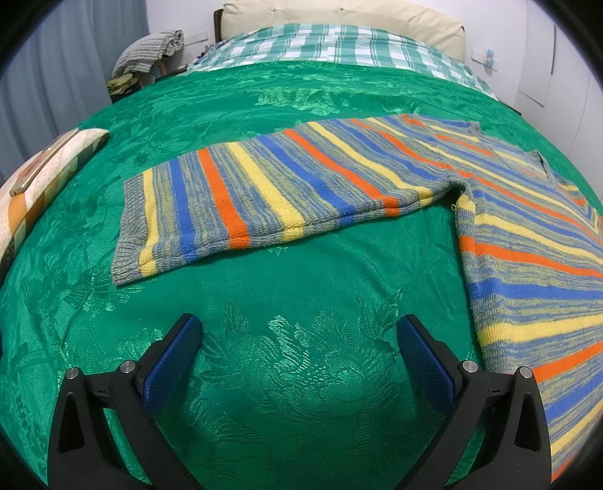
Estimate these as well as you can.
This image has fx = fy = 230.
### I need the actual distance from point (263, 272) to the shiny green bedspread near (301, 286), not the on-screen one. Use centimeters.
1.8 centimeters or so.

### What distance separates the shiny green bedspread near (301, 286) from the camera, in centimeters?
Its depth is about 9.9 centimeters.

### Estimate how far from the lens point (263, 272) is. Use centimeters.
Roughly 10.3 centimeters from the viewpoint.

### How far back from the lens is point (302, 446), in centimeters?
It's about 6.2 centimeters away.

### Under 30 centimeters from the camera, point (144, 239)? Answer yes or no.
Yes

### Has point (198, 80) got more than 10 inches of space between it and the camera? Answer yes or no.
Yes

